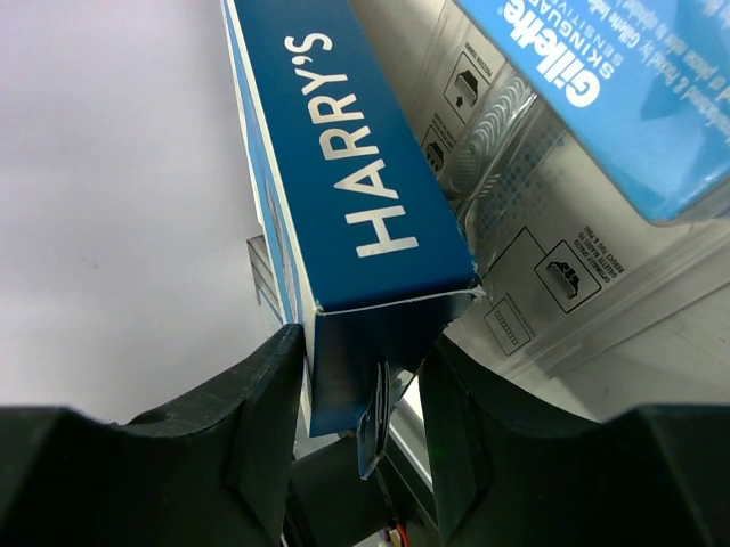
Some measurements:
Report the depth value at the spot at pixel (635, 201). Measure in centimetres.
7.7 centimetres

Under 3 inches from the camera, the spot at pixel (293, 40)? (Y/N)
N

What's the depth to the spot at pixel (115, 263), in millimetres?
438 millimetres

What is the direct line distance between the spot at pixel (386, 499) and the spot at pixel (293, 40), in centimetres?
26.2 centimetres

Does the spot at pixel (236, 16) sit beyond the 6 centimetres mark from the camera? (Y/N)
Y

